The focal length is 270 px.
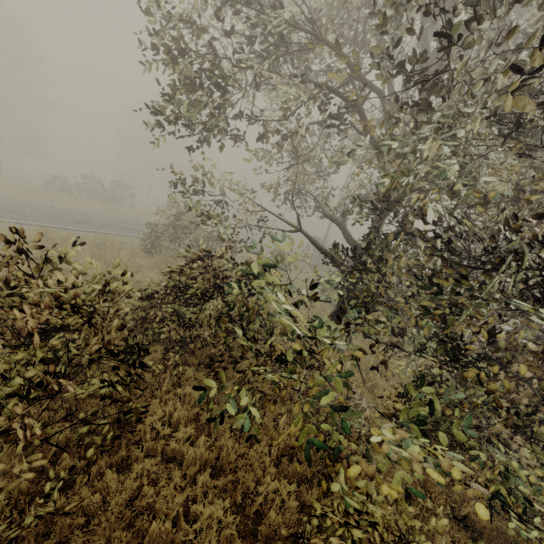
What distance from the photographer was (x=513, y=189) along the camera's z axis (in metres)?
4.46

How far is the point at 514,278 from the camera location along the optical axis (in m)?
2.71

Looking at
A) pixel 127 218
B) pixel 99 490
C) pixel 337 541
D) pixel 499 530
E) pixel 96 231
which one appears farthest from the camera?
pixel 127 218

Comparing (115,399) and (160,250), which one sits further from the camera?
(160,250)

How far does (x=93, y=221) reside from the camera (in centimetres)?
1784

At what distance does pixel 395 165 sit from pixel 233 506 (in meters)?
4.84

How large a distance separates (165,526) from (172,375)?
3084 mm

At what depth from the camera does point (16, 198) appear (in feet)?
59.5

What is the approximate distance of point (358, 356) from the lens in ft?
12.1

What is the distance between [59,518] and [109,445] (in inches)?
32.6

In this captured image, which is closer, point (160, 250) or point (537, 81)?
point (537, 81)

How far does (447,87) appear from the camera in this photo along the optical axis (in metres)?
2.71

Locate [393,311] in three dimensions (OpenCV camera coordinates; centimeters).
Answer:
(206, 67, 462)

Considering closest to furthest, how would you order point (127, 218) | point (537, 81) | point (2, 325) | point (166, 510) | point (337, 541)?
point (337, 541) → point (537, 81) → point (2, 325) → point (166, 510) → point (127, 218)

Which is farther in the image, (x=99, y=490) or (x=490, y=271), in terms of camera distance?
(x=99, y=490)

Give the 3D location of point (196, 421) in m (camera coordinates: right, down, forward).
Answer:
(-1.46, 2.89, 5.27)

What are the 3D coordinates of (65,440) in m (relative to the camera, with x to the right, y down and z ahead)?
(-3.11, 2.54, 4.10)

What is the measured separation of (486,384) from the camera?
410 centimetres

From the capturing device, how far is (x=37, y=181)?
93.9 ft

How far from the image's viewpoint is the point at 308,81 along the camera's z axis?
215 inches

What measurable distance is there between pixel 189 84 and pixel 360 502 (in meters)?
6.42
